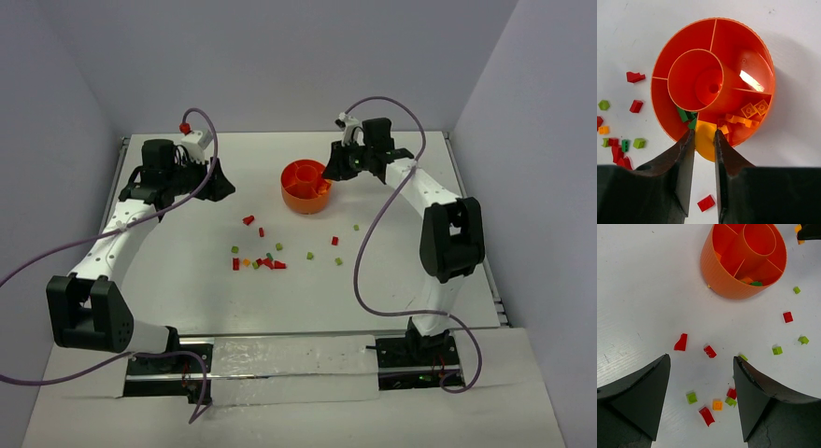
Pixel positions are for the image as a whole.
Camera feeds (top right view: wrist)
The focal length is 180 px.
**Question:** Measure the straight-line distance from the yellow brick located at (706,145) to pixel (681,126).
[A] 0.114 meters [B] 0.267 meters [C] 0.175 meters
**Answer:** [A] 0.114 meters

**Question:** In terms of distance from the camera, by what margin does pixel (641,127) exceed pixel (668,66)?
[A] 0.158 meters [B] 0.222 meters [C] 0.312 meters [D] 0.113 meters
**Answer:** [D] 0.113 meters

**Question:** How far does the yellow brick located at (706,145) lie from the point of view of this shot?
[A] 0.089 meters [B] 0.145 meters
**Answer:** [B] 0.145 meters

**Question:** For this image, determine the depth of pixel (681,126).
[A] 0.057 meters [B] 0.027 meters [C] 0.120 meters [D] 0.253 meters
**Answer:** [D] 0.253 meters

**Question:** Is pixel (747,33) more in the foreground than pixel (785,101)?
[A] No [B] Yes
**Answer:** [B] Yes

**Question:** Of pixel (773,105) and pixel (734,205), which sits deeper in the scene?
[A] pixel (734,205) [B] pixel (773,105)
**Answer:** [B] pixel (773,105)

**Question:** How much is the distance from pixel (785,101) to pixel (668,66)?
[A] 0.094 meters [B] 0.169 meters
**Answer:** [B] 0.169 meters

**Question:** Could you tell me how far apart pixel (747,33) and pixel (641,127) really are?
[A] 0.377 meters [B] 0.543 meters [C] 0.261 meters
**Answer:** [C] 0.261 meters

